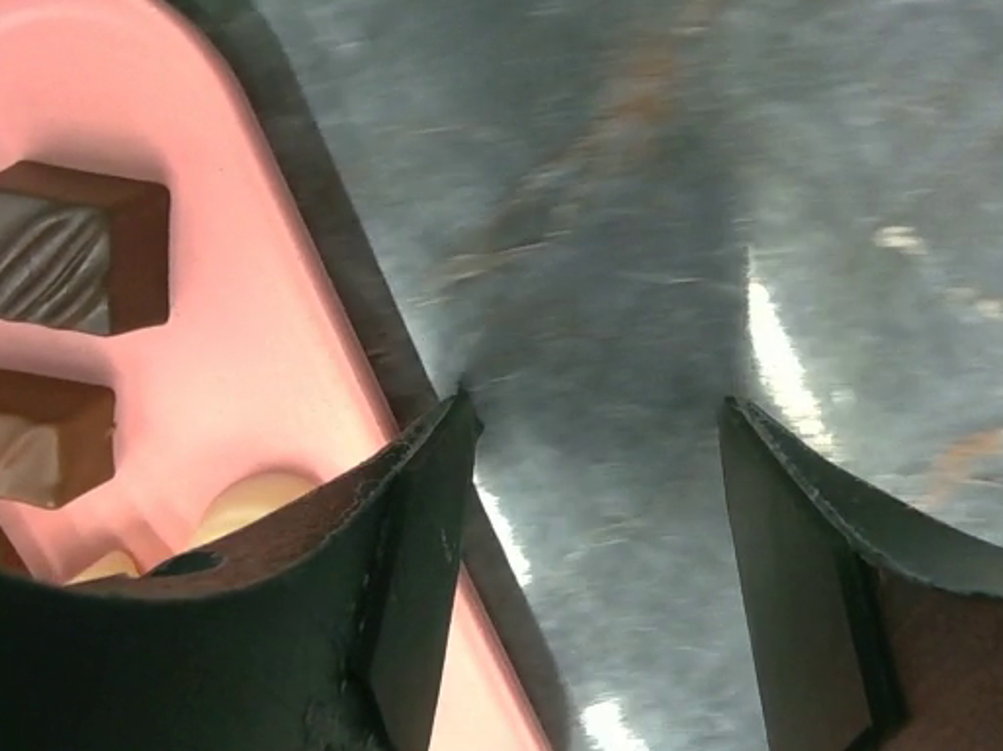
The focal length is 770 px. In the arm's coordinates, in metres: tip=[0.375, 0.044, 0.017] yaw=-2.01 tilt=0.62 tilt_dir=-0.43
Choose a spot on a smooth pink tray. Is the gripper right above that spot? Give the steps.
Smooth pink tray: pixel (251, 386)
Going straight down, the gripper lands at: (596, 409)
Gap right in the image ≈ -0.065 m
Gap up in the image ≈ 0.008 m
Image right, in the arm's axes = (cos(yaw), sin(yaw)) = (cos(-2.01), sin(-2.01)) = (-0.425, -0.905)
Image up, in the arm's axes = (-sin(yaw), cos(yaw)) = (0.905, -0.425)
Move = gap right · image right + gap up · image up = -0.065 · (-0.425, -0.905) + 0.008 · (0.905, -0.425) = (0.035, 0.055) m
New position = tip + move = (0.375, 0.044) + (0.035, 0.055) = (0.410, 0.099) m
Distance to move = √(0.035² + 0.055²) = 0.065 m
Lined up (within 0.02 m)? 0.065 ≥ 0.02, so no
